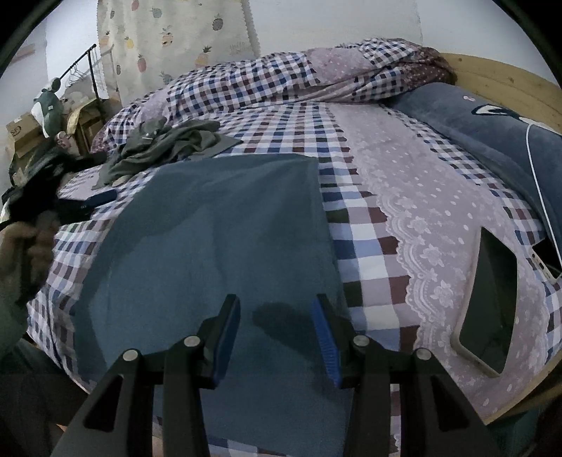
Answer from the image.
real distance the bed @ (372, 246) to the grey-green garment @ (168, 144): 48 cm
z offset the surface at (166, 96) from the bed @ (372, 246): 51 cm
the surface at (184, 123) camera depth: 46 cm
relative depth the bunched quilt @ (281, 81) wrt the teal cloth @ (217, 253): 49 cm
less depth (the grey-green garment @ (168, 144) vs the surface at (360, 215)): The surface at (360, 215)
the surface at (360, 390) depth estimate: 5 cm
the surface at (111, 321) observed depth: 14 cm
